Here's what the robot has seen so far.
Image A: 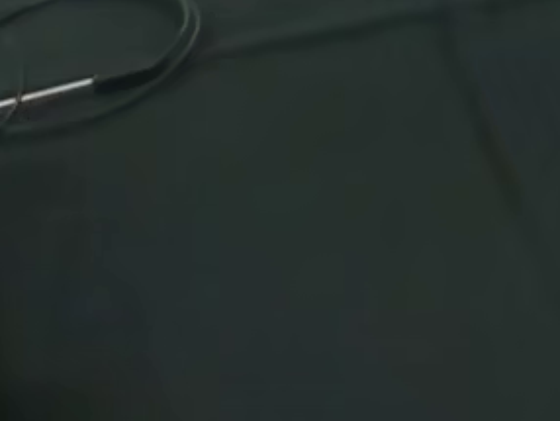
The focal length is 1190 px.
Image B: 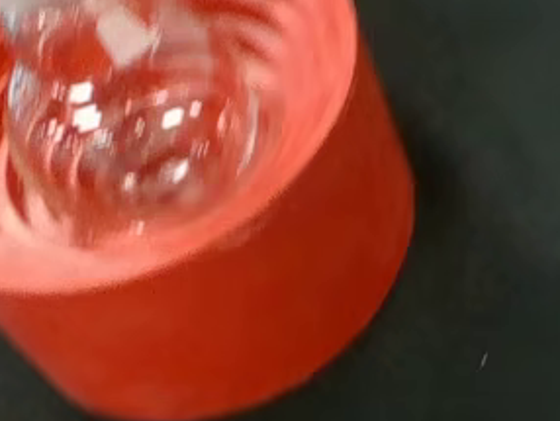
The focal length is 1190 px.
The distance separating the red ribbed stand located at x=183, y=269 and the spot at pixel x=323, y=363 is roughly 4.7cm.
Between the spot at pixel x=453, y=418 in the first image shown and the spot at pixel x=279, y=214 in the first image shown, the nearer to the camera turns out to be the spot at pixel x=453, y=418 in the first image shown.
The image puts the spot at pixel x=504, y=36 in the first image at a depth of 62.0cm.
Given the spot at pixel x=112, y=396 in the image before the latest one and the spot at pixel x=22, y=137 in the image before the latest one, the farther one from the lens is the spot at pixel x=22, y=137 in the image before the latest one.
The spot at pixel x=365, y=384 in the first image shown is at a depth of 46.4cm.
